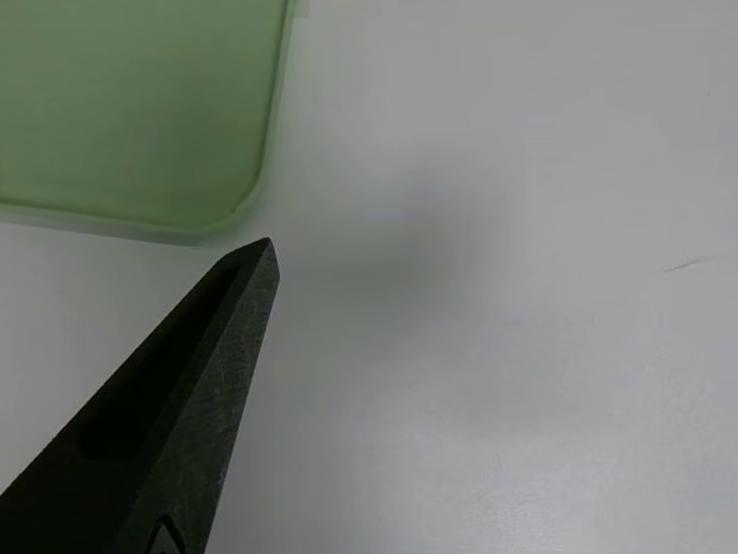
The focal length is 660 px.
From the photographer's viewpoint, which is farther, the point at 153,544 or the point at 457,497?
the point at 457,497

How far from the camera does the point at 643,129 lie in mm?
298

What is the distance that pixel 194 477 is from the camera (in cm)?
8.6

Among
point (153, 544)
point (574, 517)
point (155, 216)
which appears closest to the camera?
point (153, 544)

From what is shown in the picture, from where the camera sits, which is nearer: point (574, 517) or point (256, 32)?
point (574, 517)

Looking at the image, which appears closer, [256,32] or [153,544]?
[153,544]

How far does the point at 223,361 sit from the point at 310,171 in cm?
21.0

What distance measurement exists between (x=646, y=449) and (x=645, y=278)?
0.078 m

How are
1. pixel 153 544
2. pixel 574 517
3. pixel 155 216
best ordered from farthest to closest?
pixel 155 216, pixel 574 517, pixel 153 544

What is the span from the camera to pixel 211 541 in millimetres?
280

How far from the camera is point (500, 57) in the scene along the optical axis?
30.5 cm

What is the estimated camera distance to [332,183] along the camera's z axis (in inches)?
11.76

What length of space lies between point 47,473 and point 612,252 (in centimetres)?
26.4

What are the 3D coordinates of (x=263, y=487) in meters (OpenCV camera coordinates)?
(-0.043, 0.088, 0.282)

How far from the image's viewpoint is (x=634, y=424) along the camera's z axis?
28.0 cm

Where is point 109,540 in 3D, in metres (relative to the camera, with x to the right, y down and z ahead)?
(-0.024, 0.025, 0.066)

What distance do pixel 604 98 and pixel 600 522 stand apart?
196mm

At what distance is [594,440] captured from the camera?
0.917 ft

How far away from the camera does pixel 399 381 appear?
0.286 metres

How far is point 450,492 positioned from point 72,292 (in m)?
0.181

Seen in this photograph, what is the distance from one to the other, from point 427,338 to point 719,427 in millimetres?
141

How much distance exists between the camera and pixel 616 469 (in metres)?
0.277

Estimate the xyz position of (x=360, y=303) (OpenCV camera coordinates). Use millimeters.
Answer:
(-3, 12, 291)
